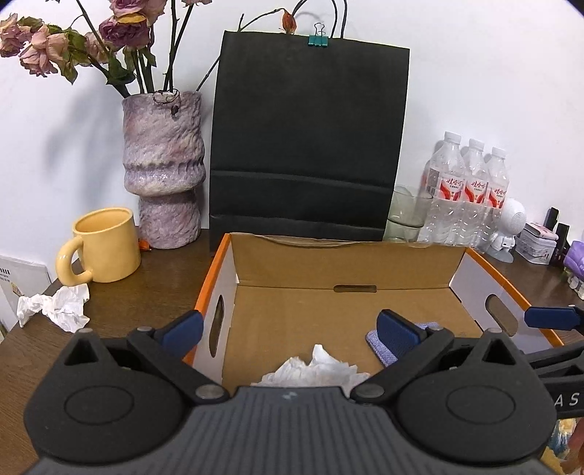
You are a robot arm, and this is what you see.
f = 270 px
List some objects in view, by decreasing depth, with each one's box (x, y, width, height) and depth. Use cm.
1. clear plastic bottle: [450, 138, 39, 109], 44.4 cm
2. small white fan: [487, 198, 39, 65], 42.7 cm
3. clear drinking glass: [383, 185, 50, 57], 41.9 cm
4. clear plastic bottle: [476, 147, 34, 105], 41.1 cm
5. clear plastic bottle: [423, 132, 42, 111], 41.1 cm
6. black paper bag: [209, 32, 200, 218], 33.5 cm
7. textured ceramic vase: [123, 92, 82, 157], 32.5 cm
8. cardboard box: [185, 233, 376, 160], 31.1 cm
9. yellow mug: [55, 208, 86, 78], 28.7 cm
10. teal binder clip: [308, 22, 20, 26], 28.3 cm
11. blue-gray cloth: [366, 322, 71, 45], 23.7 cm

